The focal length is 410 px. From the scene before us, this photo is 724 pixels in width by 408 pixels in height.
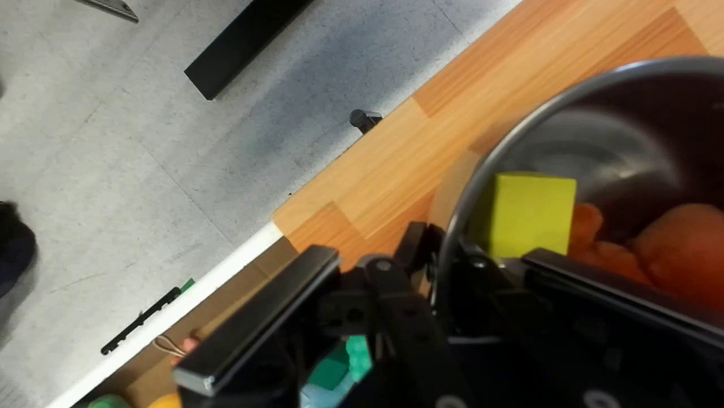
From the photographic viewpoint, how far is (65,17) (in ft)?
2.647

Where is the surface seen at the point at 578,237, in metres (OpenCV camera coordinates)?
(0.094, 0.014, 0.181)

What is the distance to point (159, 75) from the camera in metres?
0.805

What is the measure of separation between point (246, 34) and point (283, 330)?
0.755 m

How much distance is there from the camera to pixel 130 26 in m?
0.794

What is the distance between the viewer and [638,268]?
169 mm

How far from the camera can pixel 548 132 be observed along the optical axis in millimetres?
192

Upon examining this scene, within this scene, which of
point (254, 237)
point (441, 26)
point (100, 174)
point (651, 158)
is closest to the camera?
point (651, 158)

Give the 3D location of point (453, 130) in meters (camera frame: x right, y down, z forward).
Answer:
(0.049, -0.040, 0.223)

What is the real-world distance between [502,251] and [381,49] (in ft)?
2.085

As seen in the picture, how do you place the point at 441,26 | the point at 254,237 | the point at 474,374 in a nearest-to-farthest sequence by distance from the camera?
the point at 474,374 < the point at 254,237 < the point at 441,26

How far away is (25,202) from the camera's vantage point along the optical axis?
90.1cm

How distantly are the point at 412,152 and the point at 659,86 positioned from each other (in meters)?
0.113

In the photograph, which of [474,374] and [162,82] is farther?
[162,82]

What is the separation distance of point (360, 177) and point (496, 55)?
3.73 inches

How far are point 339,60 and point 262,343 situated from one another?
0.715 metres

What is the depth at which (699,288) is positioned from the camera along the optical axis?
6.04 inches

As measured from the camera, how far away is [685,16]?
0.653ft

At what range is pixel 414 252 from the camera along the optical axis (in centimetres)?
13.9

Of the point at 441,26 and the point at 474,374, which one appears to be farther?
the point at 441,26

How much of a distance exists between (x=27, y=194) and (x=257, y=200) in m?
0.519

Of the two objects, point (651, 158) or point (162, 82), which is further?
point (162, 82)

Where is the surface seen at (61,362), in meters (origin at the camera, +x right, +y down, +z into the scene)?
(-0.704, 0.371, 0.975)
